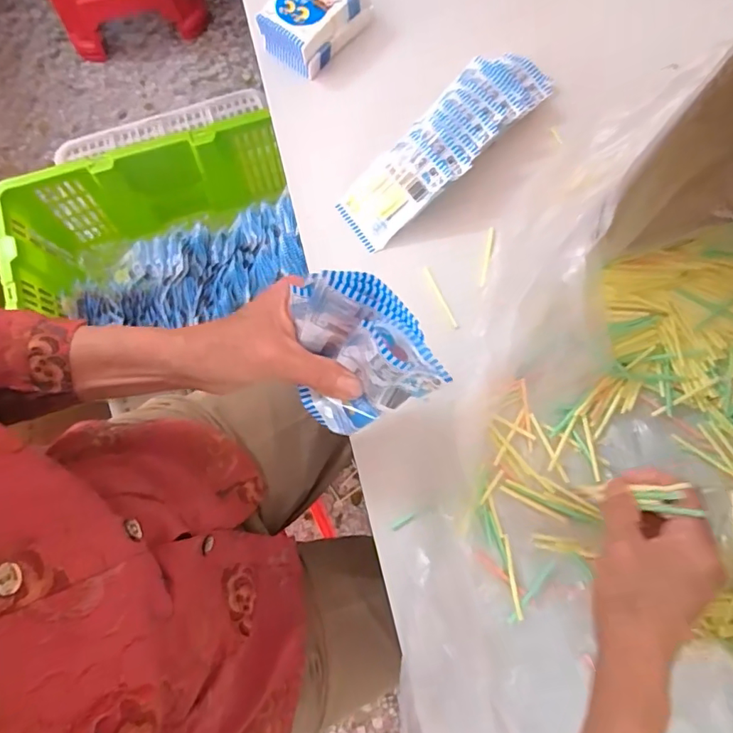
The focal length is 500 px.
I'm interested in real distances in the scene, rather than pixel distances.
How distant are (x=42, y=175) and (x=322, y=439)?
0.57 m

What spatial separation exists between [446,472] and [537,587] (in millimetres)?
112

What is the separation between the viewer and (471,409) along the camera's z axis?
1.388 feet

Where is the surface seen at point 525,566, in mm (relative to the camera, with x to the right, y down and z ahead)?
(128, 161, 411)

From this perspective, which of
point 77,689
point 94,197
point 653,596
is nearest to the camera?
point 77,689

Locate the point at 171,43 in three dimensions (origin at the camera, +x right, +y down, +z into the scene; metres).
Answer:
(-0.534, -0.883, 1.349)

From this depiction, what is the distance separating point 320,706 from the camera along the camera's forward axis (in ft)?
1.57

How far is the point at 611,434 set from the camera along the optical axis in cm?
44.2

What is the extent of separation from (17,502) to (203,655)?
0.17 metres

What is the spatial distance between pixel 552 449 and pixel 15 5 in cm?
185.7

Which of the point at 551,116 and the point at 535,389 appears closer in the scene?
the point at 535,389

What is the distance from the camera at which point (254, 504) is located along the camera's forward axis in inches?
19.94

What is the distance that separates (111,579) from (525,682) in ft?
1.02

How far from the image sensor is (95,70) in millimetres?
1344

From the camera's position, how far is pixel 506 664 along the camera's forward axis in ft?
1.28

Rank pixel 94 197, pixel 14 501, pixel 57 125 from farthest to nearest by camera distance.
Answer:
pixel 57 125
pixel 94 197
pixel 14 501

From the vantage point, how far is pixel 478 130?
18.83 inches

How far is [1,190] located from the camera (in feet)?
2.29

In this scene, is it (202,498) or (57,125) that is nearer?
(202,498)

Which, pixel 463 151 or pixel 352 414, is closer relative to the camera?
pixel 352 414

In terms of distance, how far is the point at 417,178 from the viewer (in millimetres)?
471

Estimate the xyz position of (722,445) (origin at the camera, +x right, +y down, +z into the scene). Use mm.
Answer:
(306, 68, 440)
